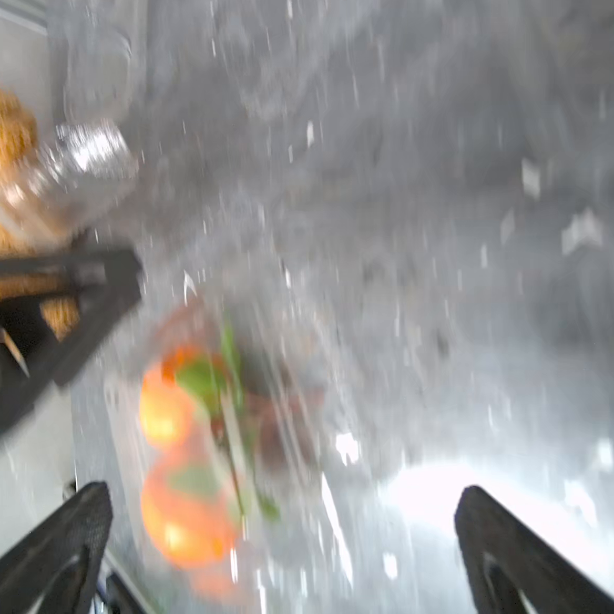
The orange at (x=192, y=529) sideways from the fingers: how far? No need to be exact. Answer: left by 2 inches
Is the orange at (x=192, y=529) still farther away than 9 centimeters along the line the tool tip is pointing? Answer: no
